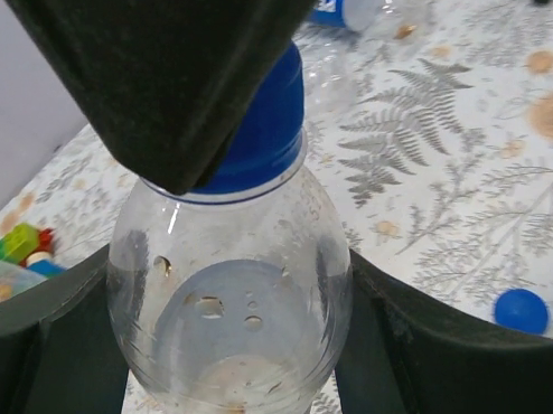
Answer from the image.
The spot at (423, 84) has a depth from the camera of 0.401 meters.
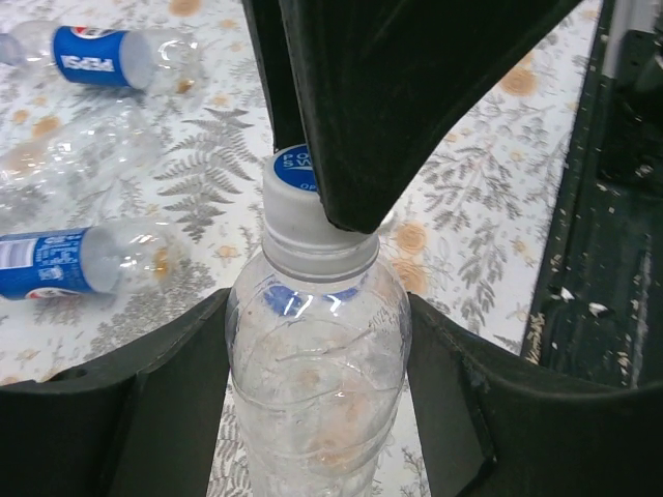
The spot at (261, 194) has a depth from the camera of 0.395 meters.
